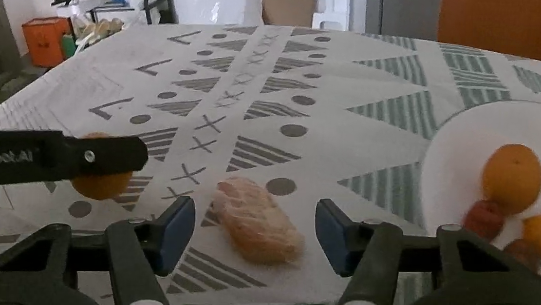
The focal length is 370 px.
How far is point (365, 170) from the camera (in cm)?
22.6
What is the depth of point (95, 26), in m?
1.81
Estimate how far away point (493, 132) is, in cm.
20.2
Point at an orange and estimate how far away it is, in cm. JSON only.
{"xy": [512, 177], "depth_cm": 16.3}
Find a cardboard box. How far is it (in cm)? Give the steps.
Location: (285, 7)
Edges: (262, 4), (315, 10)
Apparent size = √((315 − 262)² + (10 − 4)²) = 53 px
True size ≈ 24.6 cm
Distance = focal length × true size / apparent size = 370 × 24.6 / 53 = 171.7 cm
